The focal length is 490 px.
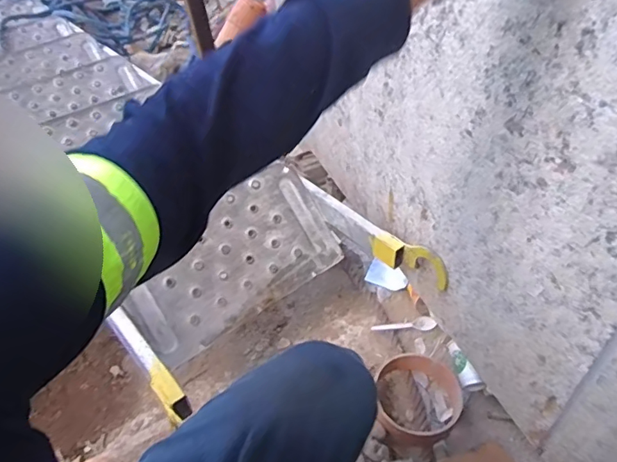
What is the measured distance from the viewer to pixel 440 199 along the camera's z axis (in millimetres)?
766

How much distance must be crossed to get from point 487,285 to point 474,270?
0.031 m

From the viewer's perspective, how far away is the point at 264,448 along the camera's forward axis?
1.555 feet

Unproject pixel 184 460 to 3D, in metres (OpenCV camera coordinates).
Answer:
(-0.122, 0.227, 0.489)

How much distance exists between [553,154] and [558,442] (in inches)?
17.77

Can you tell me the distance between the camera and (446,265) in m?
0.826

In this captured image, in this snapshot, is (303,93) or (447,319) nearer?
(303,93)

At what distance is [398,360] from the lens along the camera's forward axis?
955mm

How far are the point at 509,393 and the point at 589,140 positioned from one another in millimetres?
486

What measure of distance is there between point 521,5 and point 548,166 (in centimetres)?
16.4

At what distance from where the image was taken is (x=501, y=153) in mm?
577

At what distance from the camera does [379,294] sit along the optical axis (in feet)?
3.719

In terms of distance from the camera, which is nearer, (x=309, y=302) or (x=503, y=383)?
(x=503, y=383)

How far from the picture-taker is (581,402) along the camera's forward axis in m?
0.609

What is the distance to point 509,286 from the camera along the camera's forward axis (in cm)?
66.6

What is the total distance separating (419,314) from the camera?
1.075 meters

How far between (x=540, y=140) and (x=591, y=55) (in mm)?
110

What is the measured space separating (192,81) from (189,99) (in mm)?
14

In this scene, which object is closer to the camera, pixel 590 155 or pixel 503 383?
pixel 590 155

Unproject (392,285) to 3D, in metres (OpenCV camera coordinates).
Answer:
(0.198, 0.127, 1.144)

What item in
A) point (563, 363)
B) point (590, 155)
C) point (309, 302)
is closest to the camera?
point (590, 155)

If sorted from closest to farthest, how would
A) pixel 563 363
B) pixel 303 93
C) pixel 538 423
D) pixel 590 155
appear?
pixel 303 93 → pixel 590 155 → pixel 563 363 → pixel 538 423

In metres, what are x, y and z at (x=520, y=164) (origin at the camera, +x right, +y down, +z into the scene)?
(0.244, -0.076, 0.554)
